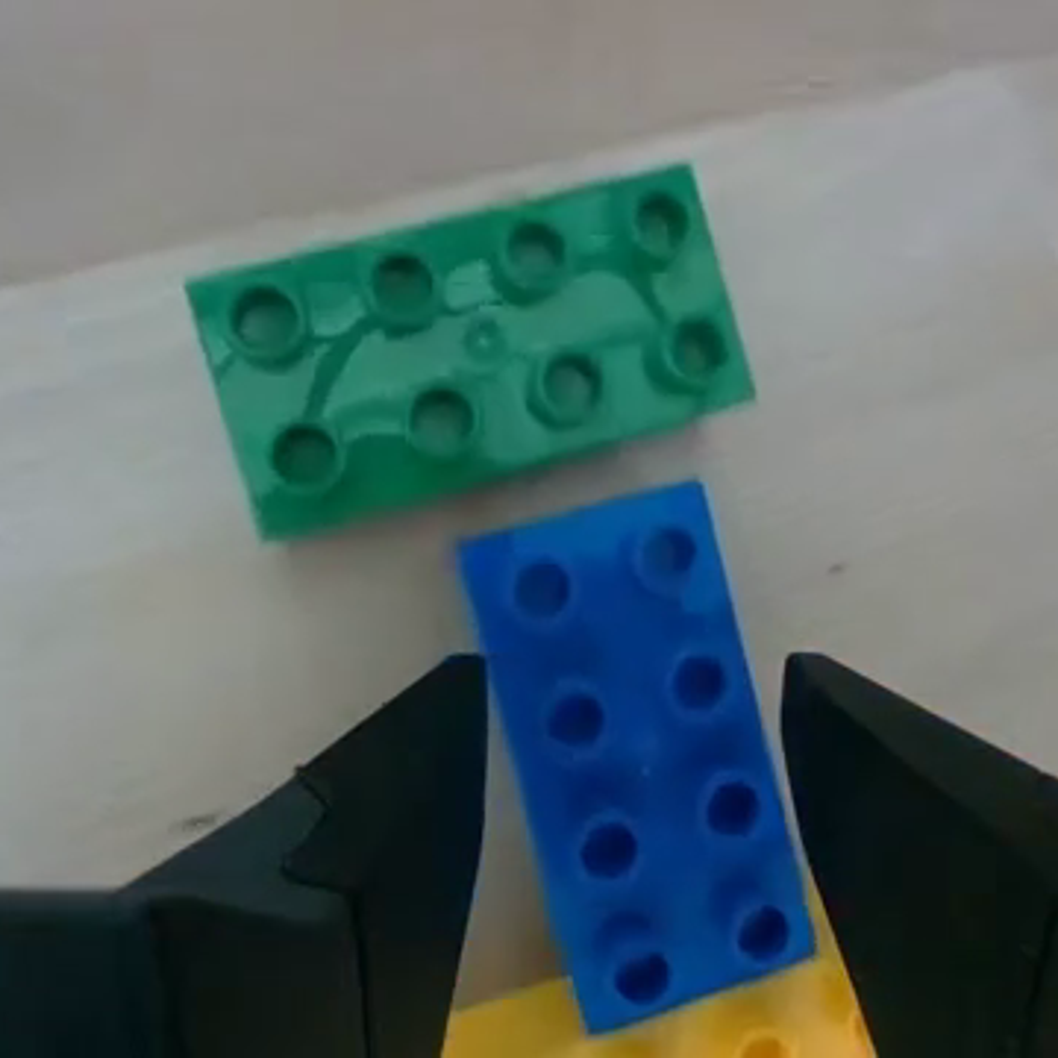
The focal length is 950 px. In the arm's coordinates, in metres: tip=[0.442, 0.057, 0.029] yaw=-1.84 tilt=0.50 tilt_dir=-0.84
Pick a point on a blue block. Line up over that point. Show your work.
Blue block: at (595, 586)
Spot straight below the gripper: (601, 697)
Offset right in the picture ≈ -0.001 m
Offset up in the picture ≈ 0.013 m
Picture right, in the arm's axes = (cos(yaw), sin(yaw)) = (cos(-1.84), sin(-1.84)) = (-0.266, -0.964)
Picture up, in the arm's axes = (-sin(yaw), cos(yaw)) = (0.964, -0.266)
Move = offset right × picture right + offset up × picture up = -0.001 × (-0.266, -0.964) + 0.013 × (0.964, -0.266) = (0.013, -0.002) m
Goal = tip + move = (0.442, 0.057) + (0.013, -0.002) = (0.455, 0.055) m
Distance to move = √(0.013² + (-0.002)²) = 0.013 m
Already lined up (within 0.02 m)? 0.013 < 0.02, so yes
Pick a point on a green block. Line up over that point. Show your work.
Green block: at (451, 351)
Spot straight below the gripper: (601, 697)
Offset right in the picture ≈ -0.018 m
Offset up in the picture ≈ 0.043 m
Picture right, in the arm's axes = (cos(yaw), sin(yaw)) = (cos(-1.84), sin(-1.84)) = (-0.266, -0.964)
Picture up, in the arm's axes = (-sin(yaw), cos(yaw)) = (0.964, -0.266)
Move = offset right × picture right + offset up × picture up = -0.018 × (-0.266, -0.964) + 0.043 × (0.964, -0.266) = (0.046, 0.006) m
Goal = tip + move = (0.442, 0.057) + (0.046, 0.006) = (0.488, 0.063) m
Distance to move = √(0.046² + 0.006²) = 0.046 m
Already lined up (within 0.02 m)? 0.046 ≥ 0.02, so no
